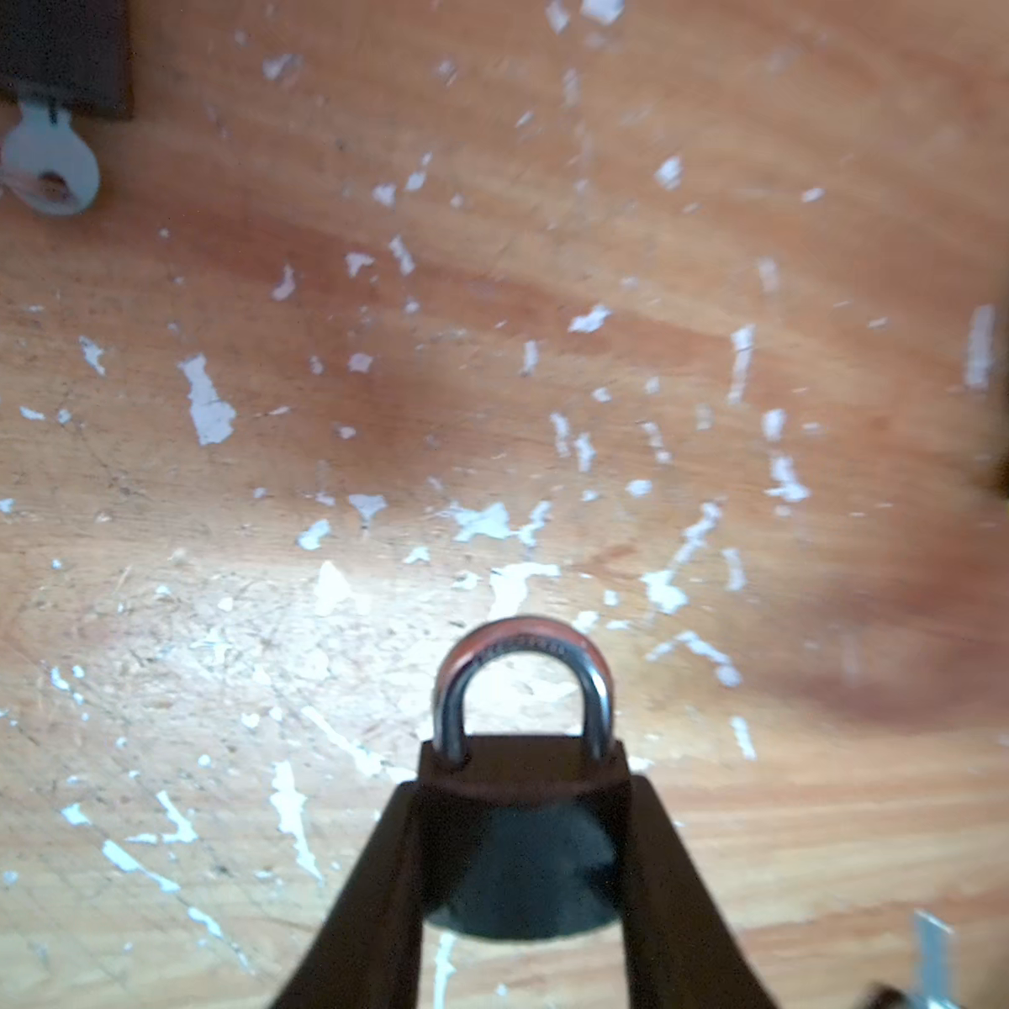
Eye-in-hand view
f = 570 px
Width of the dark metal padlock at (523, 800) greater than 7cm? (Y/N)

N

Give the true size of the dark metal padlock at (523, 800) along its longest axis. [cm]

5cm

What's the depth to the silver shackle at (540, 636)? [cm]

8cm

